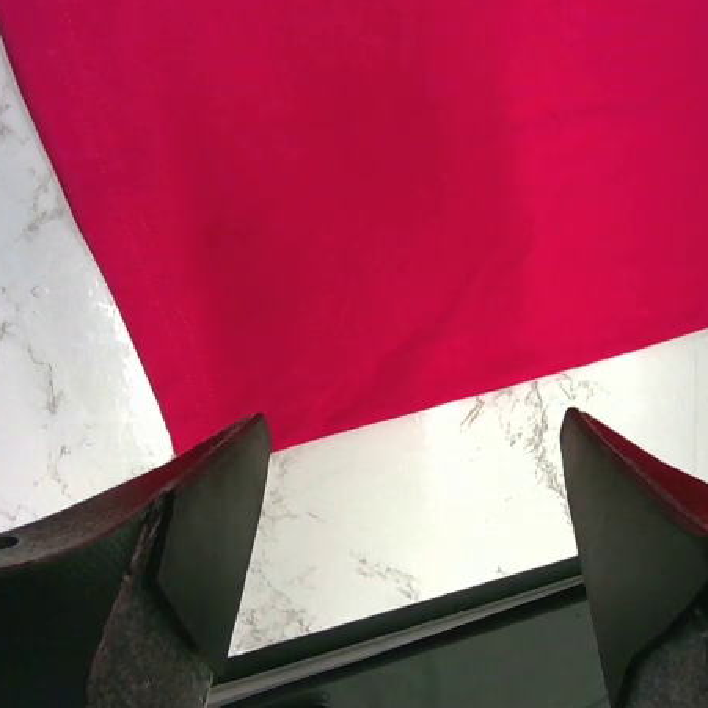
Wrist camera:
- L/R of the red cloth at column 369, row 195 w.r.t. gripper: left
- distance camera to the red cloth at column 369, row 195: 26.4 cm
